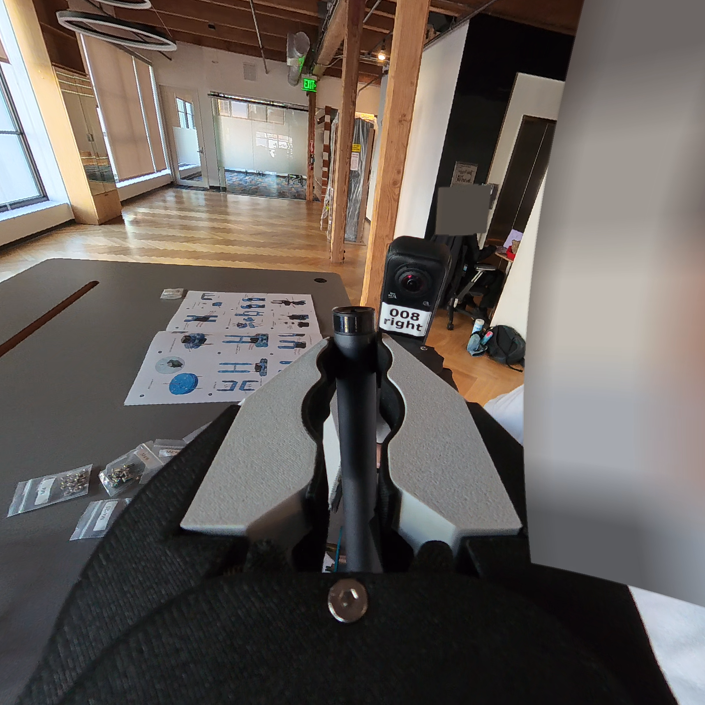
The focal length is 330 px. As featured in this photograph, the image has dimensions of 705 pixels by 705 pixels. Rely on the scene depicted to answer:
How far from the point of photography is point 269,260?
15.506 feet

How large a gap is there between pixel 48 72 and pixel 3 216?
205.8 cm

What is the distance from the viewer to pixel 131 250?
4438 mm

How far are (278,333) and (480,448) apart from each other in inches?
23.98

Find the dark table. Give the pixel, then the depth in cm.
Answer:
(49, 359), 52.1 cm

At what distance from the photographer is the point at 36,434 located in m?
0.393

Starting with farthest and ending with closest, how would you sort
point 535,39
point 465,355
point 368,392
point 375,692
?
point 535,39 → point 465,355 → point 368,392 → point 375,692

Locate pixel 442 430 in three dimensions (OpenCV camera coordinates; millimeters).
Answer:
(23, 21, 84)

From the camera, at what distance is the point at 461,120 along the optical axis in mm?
4604

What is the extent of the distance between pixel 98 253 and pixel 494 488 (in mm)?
5360

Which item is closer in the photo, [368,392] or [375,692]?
[375,692]

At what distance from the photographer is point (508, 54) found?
431.3cm

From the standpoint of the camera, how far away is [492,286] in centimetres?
354.4

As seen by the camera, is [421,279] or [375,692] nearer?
[375,692]

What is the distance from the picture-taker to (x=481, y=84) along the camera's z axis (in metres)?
4.434

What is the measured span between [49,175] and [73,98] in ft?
3.683

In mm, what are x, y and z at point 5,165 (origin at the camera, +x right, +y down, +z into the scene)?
(-4491, -2397, 4530)

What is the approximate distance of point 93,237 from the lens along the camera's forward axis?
474.7 cm
